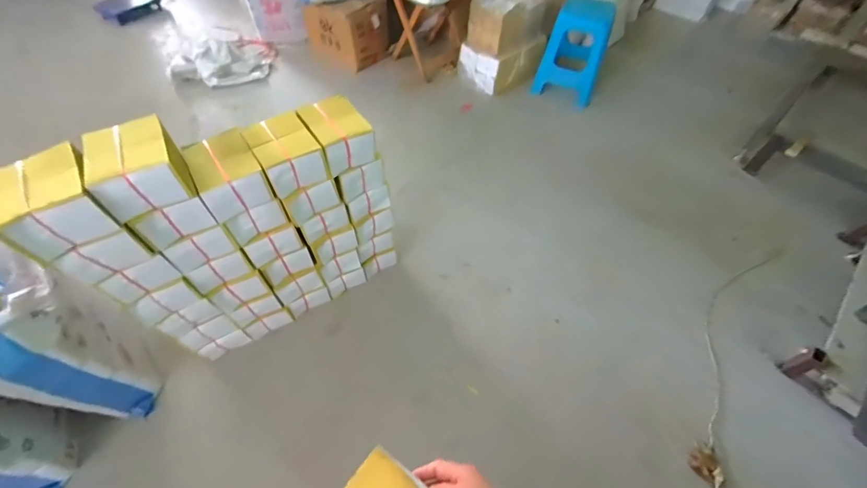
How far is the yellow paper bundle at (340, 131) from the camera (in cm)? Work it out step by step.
Opposite edges: (323, 99), (360, 166)
Real size ≈ 22.9 cm
Size in the image = sqrt((360 - 323)^2 + (166 - 99)^2) = 77 px
Focal length ≈ 370 px
Distance from the camera = focal length * real size / size in the image = 370 * 22.9 / 77 = 110.0 cm
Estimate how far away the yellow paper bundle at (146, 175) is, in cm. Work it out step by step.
Opposite edges: (85, 187), (180, 152)
Real size ≈ 24.1 cm
Size in the image = sqrt((180 - 85)^2 + (187 - 152)^2) = 101 px
Distance from the camera = focal length * real size / size in the image = 370 * 24.1 / 101 = 88.3 cm
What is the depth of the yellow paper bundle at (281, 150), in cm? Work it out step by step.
Opposite edges: (270, 118), (308, 186)
Real size ≈ 22.5 cm
Size in the image = sqrt((308 - 270)^2 + (186 - 118)^2) = 78 px
Distance from the camera = focal length * real size / size in the image = 370 * 22.5 / 78 = 106.7 cm
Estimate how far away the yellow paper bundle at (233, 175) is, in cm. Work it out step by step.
Opposite edges: (210, 137), (244, 211)
Real size ≈ 22.6 cm
Size in the image = sqrt((244 - 210)^2 + (211 - 137)^2) = 81 px
Distance from the camera = focal length * real size / size in the image = 370 * 22.6 / 81 = 103.2 cm
